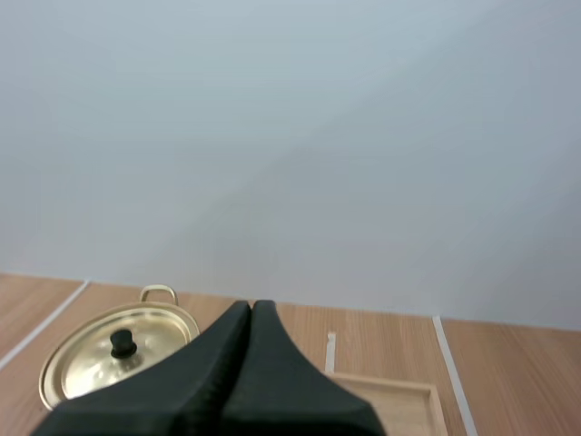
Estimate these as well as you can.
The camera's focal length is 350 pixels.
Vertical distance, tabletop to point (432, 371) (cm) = 0.0
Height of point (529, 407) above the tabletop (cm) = 0.0
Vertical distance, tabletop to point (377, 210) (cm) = 18.2
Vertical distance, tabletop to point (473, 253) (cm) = 12.3
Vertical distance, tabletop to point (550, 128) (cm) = 30.2
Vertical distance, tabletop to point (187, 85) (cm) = 34.2
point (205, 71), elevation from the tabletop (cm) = 35.9
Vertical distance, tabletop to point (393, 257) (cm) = 10.5
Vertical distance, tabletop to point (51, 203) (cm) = 15.8
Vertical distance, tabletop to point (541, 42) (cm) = 39.2
